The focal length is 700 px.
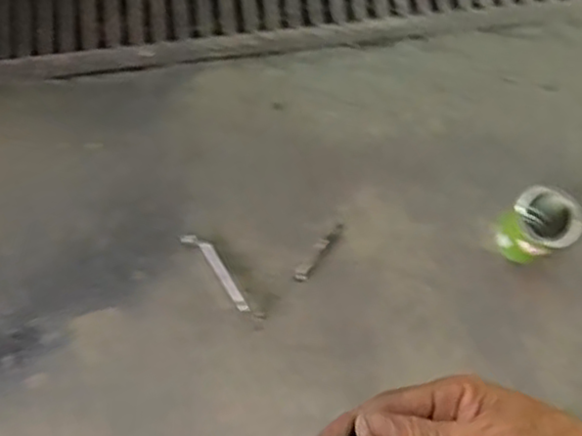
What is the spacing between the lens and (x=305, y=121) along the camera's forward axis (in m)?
1.406

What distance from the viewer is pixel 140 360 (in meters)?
1.266

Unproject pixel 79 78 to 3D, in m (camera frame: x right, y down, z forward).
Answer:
(-0.440, -0.290, 1.442)

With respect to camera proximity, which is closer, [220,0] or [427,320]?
[427,320]

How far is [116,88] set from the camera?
143.0 centimetres

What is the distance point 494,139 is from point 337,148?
1.062 feet

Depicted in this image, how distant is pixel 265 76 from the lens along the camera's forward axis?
146.1cm

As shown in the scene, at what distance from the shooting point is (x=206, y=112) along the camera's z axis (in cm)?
140.3

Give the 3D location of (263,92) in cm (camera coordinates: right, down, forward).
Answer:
(-5.7, -26.0, 143.9)

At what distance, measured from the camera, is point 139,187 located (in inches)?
52.82

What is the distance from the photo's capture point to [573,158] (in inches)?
54.79

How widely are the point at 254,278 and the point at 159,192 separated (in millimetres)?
249

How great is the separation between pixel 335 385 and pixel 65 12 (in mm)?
1020

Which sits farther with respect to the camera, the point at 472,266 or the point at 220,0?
the point at 220,0

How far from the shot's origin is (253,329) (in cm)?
127.3

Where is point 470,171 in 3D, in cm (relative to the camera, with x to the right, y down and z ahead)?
(35.9, -9.3, 140.7)

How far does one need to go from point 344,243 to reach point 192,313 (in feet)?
1.032

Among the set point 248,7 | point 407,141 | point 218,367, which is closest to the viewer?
point 218,367

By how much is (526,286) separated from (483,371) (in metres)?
0.193

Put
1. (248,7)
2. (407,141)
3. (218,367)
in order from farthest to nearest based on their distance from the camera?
(248,7) → (407,141) → (218,367)

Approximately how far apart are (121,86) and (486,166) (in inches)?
30.02

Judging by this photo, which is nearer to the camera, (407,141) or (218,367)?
(218,367)

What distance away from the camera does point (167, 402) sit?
124.4 centimetres
